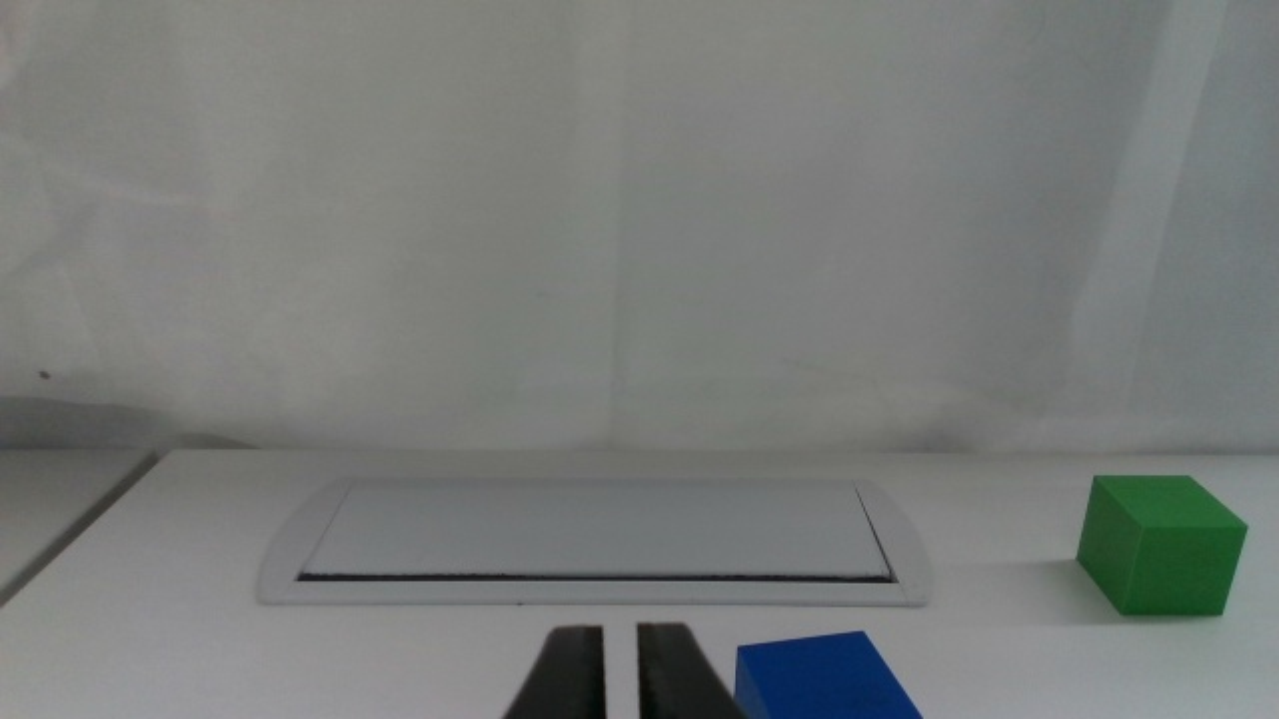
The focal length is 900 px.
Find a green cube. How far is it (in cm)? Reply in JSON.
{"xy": [1162, 544], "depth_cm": 40.9}
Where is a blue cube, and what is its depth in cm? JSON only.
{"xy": [824, 676], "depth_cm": 31.4}
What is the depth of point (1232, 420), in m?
0.586
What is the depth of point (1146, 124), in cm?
49.9
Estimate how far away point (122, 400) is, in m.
0.578
